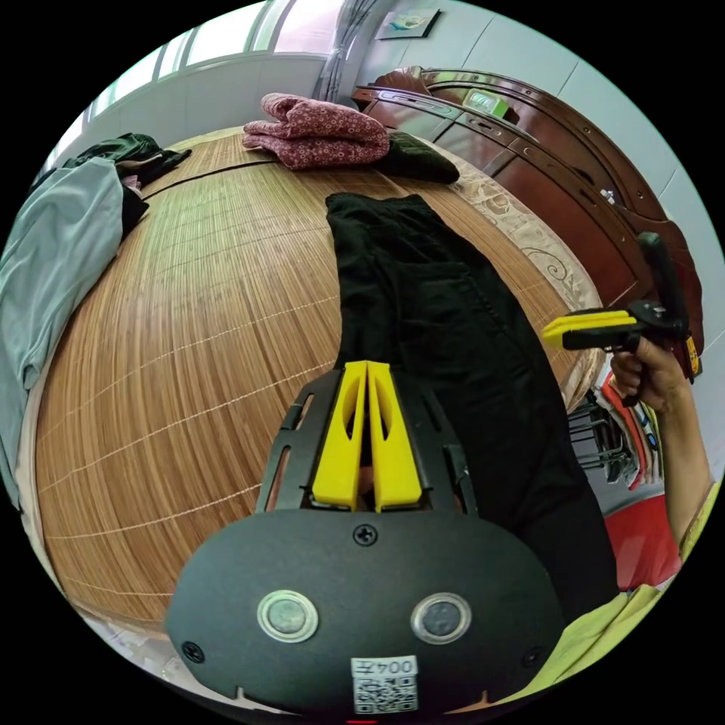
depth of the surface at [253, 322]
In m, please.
That's 0.209 m.
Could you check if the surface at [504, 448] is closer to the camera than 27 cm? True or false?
true
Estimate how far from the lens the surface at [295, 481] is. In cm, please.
Roughly 6.3 cm.
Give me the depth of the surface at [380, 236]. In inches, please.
10.3 in from the camera.
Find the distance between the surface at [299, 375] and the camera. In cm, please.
The camera is 19.7 cm from the surface at [299, 375].
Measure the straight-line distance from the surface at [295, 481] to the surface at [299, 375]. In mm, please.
Roughly 144 mm in a straight line.
